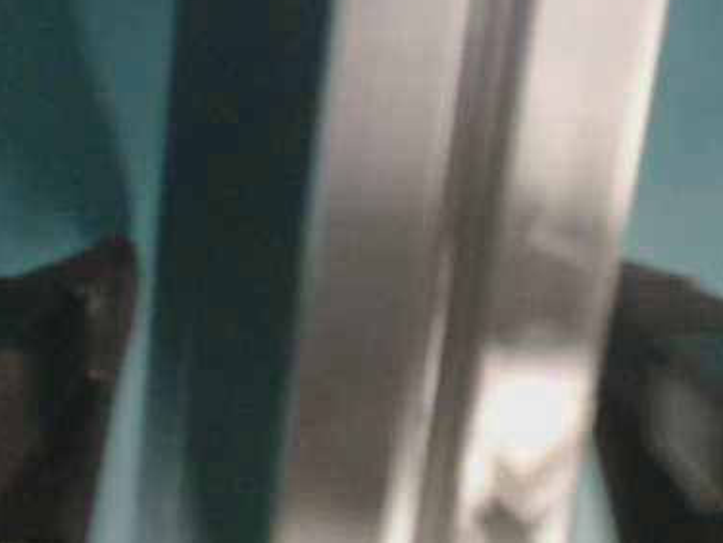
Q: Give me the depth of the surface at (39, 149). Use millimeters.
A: About 151 millimeters.
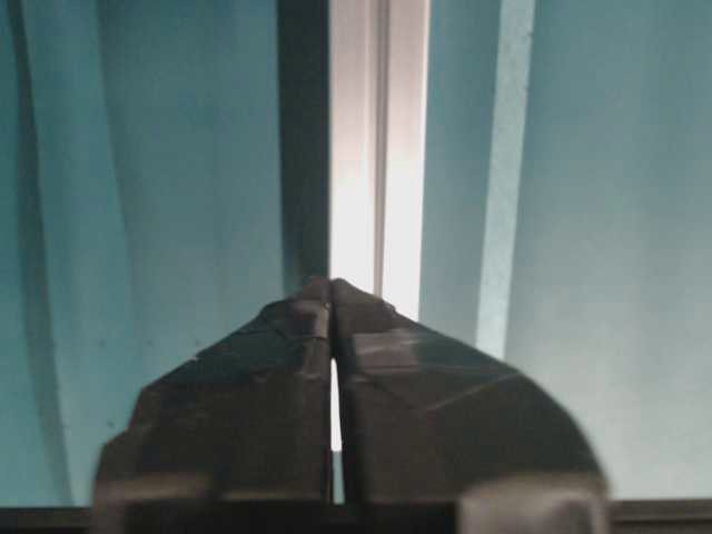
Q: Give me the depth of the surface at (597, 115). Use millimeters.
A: About 263 millimeters.
